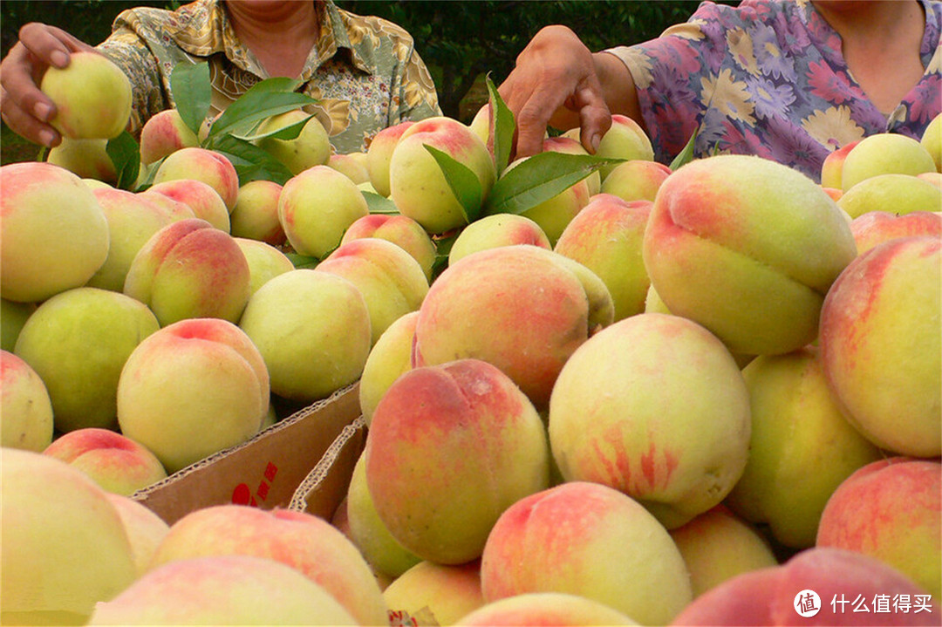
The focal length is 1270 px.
what is distance of the cardboard box at (270, 464) to the camera
[inches] Tell me briefly.
Somewhere near 26.8 inches.
What distance is the green leaf at (540, 180) from the camera at in inches? Tell me briefly.
That's 33.5 inches.
need distance the cardboard box at (270, 464) to the peach at (223, 595)
[inches] Tell me briefly.
Just about 11.2 inches.
What depth does the camera see the peach at (223, 595) at in inches? Tell me briefly.
It's about 15.6 inches away.
Which is farther out, the point at (293, 199) or the point at (735, 172)? Tell me briefly.
The point at (293, 199) is further.
How far are the green leaf at (540, 180) and the point at (85, 101) from each other in inches? Tell me briefly.
It's about 14.4 inches.
Range to the point at (85, 101) in inches? Tell me briefly.
38.0 inches.
Where along the depth axis is the point at (691, 224), counting from the camera in inches? Tell me briefly.
The depth is 21.0 inches.
